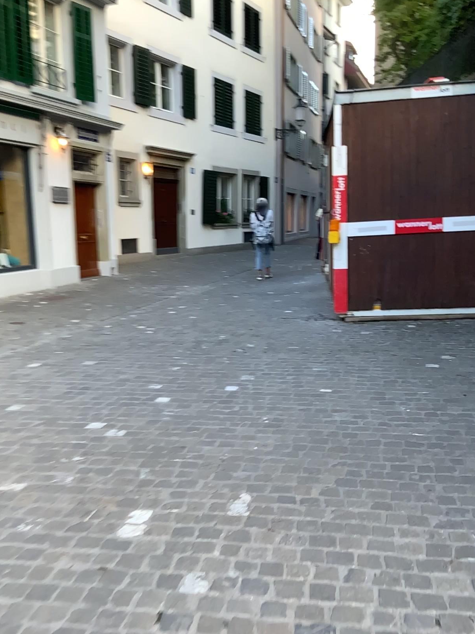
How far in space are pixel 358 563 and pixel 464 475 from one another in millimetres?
933

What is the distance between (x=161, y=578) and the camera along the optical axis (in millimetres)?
2062

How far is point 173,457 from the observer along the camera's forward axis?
10.4ft

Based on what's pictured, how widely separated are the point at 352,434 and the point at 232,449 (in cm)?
67

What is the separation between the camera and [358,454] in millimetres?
3117

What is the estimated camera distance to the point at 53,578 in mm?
2073

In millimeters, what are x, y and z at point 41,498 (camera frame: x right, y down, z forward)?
(-857, 796, 2718)

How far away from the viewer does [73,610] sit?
1.90 meters

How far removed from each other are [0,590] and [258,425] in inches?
74.0

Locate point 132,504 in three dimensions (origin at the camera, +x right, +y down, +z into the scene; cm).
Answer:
(-44, 79, 262)

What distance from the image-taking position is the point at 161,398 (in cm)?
428

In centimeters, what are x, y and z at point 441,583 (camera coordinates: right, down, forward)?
(64, 85, 199)

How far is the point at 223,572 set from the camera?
2087 mm

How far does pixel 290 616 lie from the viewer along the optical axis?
185cm

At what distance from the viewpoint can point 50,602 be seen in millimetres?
1943
